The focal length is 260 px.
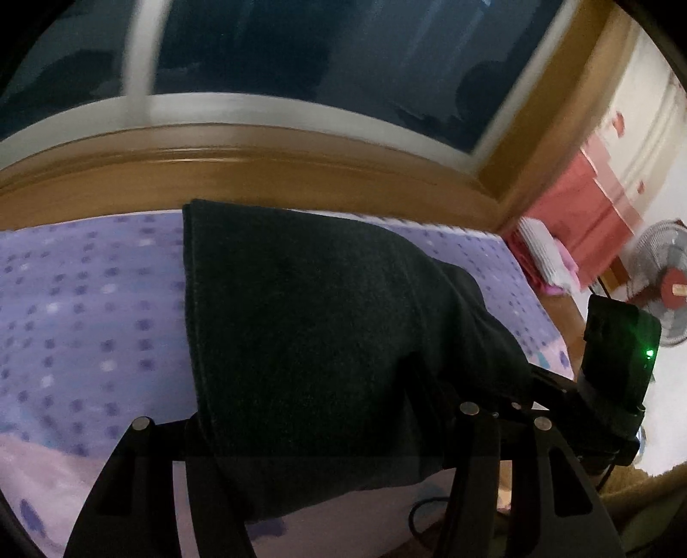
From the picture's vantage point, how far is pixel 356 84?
32.4 cm

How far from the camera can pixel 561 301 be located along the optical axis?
0.567m

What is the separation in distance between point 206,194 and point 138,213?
0.323 ft

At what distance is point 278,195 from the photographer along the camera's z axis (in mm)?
337

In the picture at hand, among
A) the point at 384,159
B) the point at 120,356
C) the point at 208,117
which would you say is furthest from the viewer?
the point at 384,159

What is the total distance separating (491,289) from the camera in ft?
1.376

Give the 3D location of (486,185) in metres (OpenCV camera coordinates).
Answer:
(0.340, -0.241, 0.523)

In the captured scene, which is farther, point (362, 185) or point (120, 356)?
point (362, 185)

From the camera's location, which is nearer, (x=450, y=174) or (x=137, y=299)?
(x=137, y=299)

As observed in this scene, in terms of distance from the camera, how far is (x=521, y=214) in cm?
52.8

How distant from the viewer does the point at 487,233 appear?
55.5 centimetres

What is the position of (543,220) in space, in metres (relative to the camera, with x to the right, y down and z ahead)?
(0.594, -0.198, 0.590)

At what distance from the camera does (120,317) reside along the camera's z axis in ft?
0.602

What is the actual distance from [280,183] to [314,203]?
2.56 inches

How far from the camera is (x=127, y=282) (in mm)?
203

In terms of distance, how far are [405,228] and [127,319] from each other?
1.331 ft

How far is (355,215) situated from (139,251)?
0.992 ft
